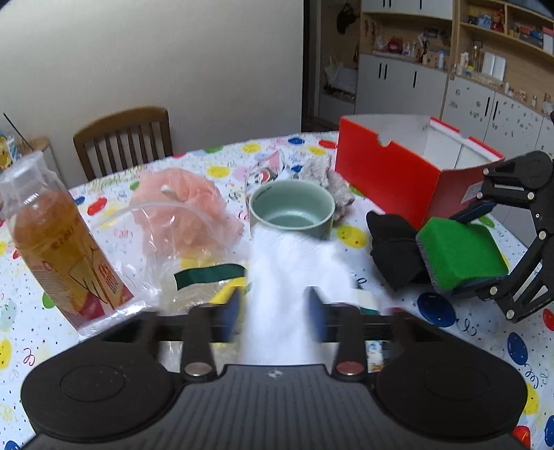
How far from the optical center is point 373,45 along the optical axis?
2025 mm

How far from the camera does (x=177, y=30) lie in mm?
801

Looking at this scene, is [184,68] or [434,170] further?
[184,68]

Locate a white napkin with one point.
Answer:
(287,277)

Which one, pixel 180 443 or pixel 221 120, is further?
pixel 221 120

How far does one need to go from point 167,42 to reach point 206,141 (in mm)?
540

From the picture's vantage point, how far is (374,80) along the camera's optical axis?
2055mm

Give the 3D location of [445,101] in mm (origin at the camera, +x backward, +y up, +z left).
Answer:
(-1507, 1008, -1334)

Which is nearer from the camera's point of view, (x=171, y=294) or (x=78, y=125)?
(x=171, y=294)

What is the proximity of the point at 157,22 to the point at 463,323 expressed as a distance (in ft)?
4.282

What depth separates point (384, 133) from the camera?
18.07 inches

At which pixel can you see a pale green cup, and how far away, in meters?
[294,211], 0.312 meters

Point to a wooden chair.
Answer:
(125, 138)

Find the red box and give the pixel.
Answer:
[388,173]

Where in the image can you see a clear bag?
(151, 268)

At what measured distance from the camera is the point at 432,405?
39 mm

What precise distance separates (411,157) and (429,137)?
31.8cm

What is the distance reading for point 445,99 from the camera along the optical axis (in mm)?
1500

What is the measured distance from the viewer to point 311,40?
2466 millimetres

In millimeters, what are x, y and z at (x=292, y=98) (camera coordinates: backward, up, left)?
(-1267, 709, -94)

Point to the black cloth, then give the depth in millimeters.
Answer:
(395,249), 240 millimeters

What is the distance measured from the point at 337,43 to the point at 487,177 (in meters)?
3.221

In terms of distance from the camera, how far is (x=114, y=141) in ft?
3.117
